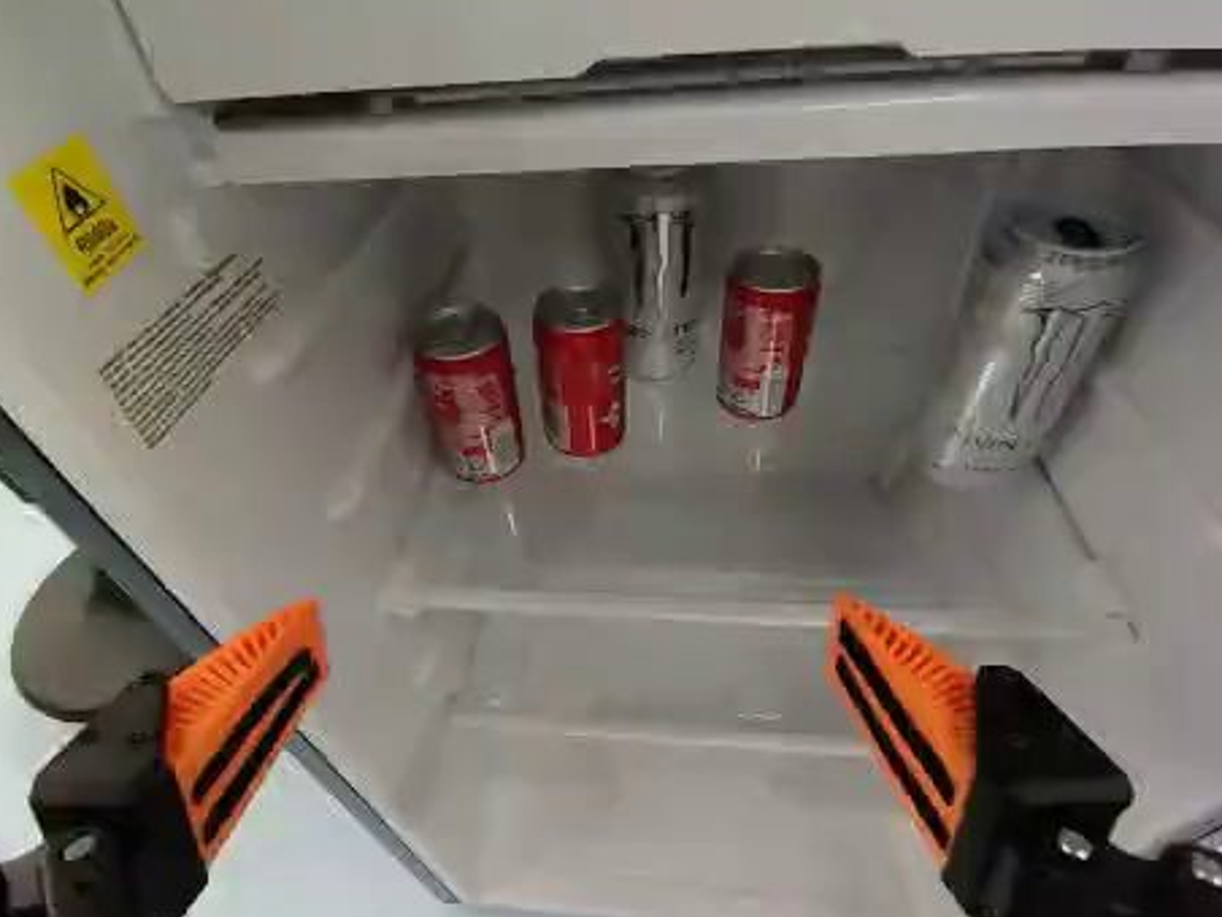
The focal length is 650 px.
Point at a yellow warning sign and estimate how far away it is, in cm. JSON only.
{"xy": [79, 212], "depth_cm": 17.7}
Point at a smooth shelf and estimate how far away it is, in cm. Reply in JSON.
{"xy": [761, 526], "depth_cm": 59.2}
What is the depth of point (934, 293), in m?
0.482
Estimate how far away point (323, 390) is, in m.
0.303
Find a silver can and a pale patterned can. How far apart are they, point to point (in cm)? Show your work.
Silver can: pixel (666, 288), depth ≈ 43.6 cm
Pale patterned can: pixel (1031, 350), depth ≈ 31.7 cm
Offset across the image ≈ 17.5 cm
Depth offset = 43.6 − 31.7 = 11.9 cm
Distance = √(offset across the image² + depth offset²) = √(17.5² + 11.9²) = 21.2 cm
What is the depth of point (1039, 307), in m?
0.304
